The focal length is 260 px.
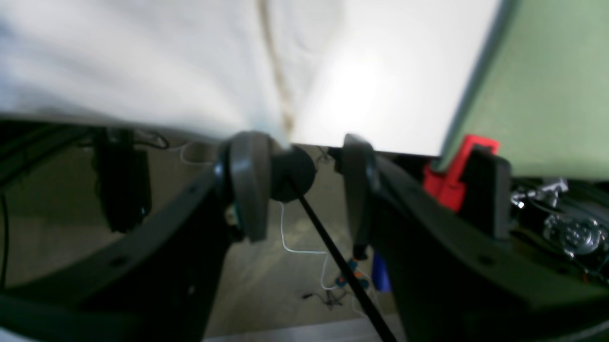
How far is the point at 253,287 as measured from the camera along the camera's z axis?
3.515ft

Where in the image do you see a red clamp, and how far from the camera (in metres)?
[452,181], 0.179 metres

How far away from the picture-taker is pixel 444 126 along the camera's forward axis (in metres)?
0.17

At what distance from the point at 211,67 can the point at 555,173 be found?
29.2 cm

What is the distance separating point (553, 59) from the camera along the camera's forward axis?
0.17 metres

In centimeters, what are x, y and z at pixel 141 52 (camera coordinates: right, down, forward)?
(-7.0, -5.1, 11.0)

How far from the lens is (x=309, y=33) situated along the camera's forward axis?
0.12m

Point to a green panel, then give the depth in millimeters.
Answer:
(547,86), 184 millimeters

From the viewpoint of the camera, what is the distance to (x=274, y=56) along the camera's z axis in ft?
0.41

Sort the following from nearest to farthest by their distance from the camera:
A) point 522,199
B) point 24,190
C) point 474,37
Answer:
point 474,37, point 522,199, point 24,190

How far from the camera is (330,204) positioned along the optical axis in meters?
1.02

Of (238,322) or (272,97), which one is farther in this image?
(238,322)

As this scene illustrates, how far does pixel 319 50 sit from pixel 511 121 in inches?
6.10

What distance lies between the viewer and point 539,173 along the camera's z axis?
0.22 meters

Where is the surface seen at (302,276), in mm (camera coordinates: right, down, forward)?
(-12, 457, 1130)

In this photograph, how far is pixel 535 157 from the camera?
0.21 meters

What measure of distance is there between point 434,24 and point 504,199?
107 millimetres

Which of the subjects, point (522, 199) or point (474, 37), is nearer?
point (474, 37)

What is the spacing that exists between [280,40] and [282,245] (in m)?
0.99
